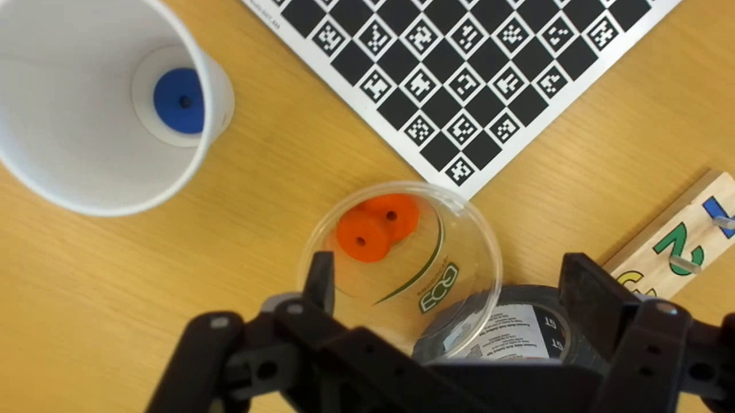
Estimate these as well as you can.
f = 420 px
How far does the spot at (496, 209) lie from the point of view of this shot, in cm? 31 cm
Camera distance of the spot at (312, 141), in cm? 28 cm
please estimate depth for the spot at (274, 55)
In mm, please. 263 mm
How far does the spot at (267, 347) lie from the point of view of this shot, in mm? 110 mm
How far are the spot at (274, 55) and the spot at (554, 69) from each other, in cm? 18 cm
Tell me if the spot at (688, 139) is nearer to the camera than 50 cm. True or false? true
